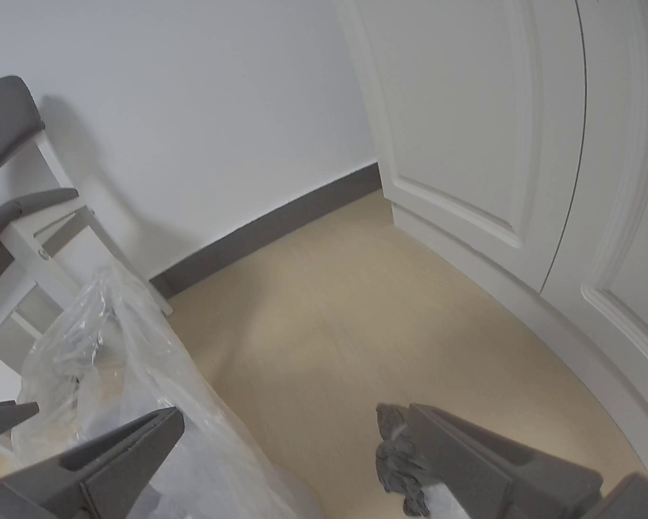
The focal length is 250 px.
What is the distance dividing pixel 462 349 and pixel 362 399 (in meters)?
0.176

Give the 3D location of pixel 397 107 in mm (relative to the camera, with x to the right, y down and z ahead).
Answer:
(131, -263, 392)

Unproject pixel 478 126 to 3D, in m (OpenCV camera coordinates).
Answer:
(0.199, -0.171, 0.273)

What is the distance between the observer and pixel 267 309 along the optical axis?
538 millimetres

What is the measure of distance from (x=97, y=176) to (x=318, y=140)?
0.604m

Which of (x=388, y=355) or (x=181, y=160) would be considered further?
(x=181, y=160)

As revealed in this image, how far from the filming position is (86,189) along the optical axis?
0.453 meters

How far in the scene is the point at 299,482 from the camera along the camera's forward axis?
0.255 metres

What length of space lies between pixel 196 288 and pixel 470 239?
71.3cm

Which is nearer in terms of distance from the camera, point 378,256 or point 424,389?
point 424,389

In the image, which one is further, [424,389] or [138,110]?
[138,110]

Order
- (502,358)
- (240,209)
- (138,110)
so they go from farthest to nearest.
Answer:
(240,209) > (138,110) > (502,358)

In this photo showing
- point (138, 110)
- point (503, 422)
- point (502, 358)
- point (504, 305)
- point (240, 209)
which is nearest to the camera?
point (503, 422)

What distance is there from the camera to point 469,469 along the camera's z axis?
0.169ft

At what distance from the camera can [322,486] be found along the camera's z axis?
246mm

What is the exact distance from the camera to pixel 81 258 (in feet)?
1.675

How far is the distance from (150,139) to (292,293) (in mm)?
519

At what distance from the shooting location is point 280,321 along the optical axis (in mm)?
498

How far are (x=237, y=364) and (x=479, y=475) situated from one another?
18.51 inches

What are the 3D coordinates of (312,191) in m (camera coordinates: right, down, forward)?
(-0.032, -0.205, 0.736)

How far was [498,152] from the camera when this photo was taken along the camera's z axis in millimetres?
267

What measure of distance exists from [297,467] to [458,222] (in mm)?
455

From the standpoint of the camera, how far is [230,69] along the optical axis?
49.2 cm
